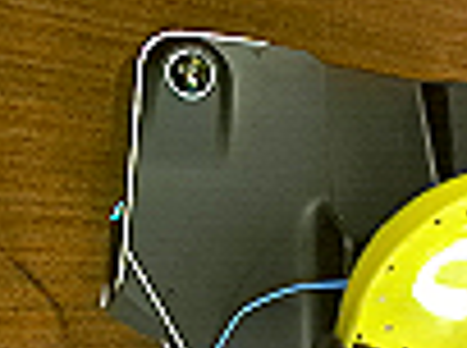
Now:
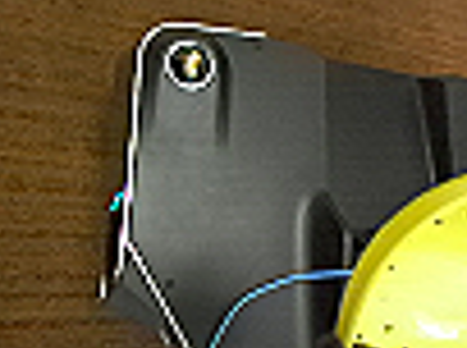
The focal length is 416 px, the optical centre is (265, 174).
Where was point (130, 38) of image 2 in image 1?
[132, 47]
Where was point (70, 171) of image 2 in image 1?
[74, 180]
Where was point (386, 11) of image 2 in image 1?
[388, 15]
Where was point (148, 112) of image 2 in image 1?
[148, 123]
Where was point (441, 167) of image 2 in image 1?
[443, 170]
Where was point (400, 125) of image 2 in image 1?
[403, 131]
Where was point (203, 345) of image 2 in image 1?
out of view
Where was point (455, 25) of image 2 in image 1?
[458, 28]
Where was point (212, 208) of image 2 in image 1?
[214, 218]
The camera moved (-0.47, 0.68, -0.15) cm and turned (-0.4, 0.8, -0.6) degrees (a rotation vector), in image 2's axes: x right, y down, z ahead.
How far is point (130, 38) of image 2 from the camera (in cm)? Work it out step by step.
Same point in image 1: (132, 47)
Lens distortion: small
Without the rotation = (132, 47) rotated by (0.4, -0.8, 0.6) degrees = (127, 42)
Disparity in y = 42 - 38 = 4 px, too small to triangulate
Estimated depth ≈ 68.0 cm
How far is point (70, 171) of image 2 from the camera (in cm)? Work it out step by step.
Same point in image 1: (74, 180)
Lens distortion: small
Without the rotation = (74, 180) rotated by (0.4, -0.8, 0.6) degrees = (67, 175)
Disparity in y = 175 - 171 = 4 px, too small to triangulate
Estimated depth ≈ 64.7 cm
